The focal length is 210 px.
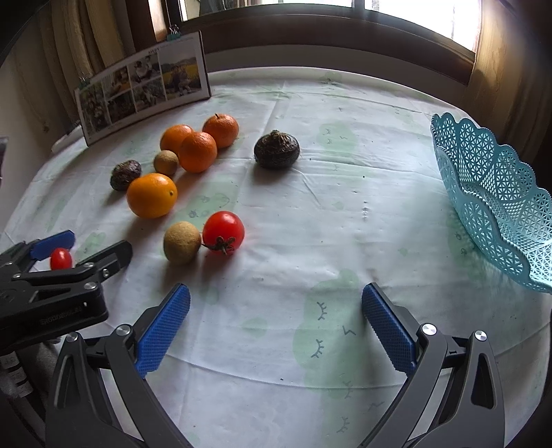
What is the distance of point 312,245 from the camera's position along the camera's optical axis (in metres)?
0.135

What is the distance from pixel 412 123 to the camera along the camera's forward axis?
23.6 centimetres

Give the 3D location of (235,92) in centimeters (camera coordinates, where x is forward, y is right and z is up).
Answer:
(31.8, -6.8, 23.7)

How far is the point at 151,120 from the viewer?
0.297 metres

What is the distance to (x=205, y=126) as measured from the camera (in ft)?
0.639

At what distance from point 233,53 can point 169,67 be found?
0.400 m

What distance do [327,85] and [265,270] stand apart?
0.353 m

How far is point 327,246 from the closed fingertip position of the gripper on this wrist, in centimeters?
4.1

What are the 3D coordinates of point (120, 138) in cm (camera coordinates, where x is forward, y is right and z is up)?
(27.8, -27.0, 15.5)

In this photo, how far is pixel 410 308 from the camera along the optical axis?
0.102m

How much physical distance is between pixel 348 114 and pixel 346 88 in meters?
0.121

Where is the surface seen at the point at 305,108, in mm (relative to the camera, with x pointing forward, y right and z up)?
(256, 43, 161)

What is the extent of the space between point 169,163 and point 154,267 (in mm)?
102

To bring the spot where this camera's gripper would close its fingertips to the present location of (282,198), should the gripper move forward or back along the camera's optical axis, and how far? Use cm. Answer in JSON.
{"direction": "forward", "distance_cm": 3.2}

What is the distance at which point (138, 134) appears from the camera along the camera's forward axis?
270mm

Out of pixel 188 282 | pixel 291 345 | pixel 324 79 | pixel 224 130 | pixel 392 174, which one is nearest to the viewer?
pixel 291 345

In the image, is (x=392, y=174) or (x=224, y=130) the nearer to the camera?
(x=392, y=174)

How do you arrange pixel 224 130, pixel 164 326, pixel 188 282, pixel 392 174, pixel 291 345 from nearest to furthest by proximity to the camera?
pixel 164 326, pixel 291 345, pixel 188 282, pixel 392 174, pixel 224 130

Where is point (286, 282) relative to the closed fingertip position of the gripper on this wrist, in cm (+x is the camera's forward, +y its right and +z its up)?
(-0.8, 0.6, 0.3)

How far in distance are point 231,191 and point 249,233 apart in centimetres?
4.7

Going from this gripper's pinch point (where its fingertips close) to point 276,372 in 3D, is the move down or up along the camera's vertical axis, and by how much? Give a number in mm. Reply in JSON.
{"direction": "down", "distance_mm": 40}

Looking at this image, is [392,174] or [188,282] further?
[392,174]

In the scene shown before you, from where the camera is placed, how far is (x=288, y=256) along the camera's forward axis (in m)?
0.132

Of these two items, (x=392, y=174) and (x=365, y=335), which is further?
(x=392, y=174)

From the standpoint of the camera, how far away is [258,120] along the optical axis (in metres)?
0.242

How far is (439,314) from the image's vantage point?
0.096 m

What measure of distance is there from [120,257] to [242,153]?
14.6cm
